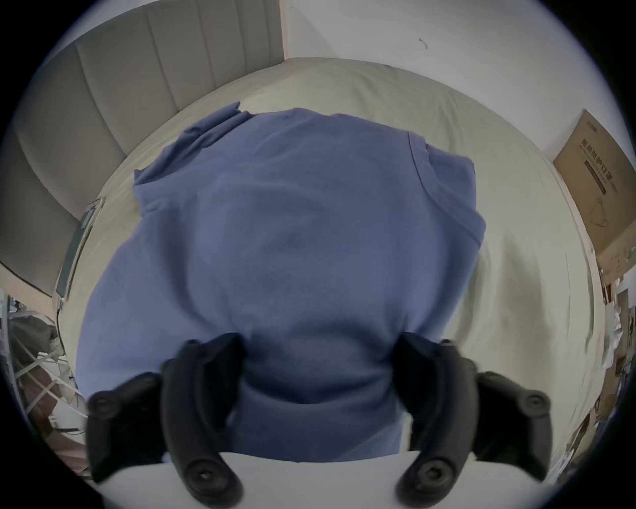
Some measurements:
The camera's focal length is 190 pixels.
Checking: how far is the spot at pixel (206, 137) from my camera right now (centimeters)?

Around 22.0 cm.

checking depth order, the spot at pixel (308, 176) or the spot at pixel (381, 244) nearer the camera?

The spot at pixel (381, 244).

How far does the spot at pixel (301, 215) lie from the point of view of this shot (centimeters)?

Around 14.5 cm.

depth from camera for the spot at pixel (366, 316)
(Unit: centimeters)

Around 12.1 cm.

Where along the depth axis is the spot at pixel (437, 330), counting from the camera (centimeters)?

Around 12.5 cm.

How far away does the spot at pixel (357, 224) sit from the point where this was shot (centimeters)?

Around 14.3 cm.

